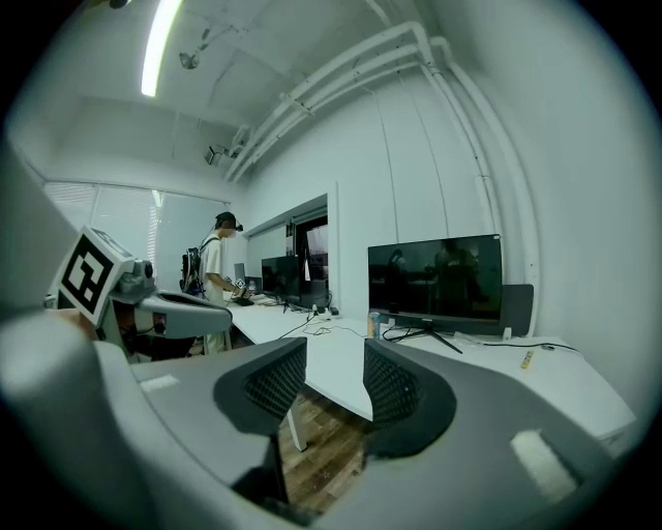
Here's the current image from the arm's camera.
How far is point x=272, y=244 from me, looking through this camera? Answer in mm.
2169 mm.
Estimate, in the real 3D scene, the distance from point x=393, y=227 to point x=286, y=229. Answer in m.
1.442 m.
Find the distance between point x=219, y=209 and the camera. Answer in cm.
238.7 cm.
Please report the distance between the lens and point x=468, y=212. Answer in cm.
66.4 cm.
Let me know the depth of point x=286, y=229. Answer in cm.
196.4 cm.
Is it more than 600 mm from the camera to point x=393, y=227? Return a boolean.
True
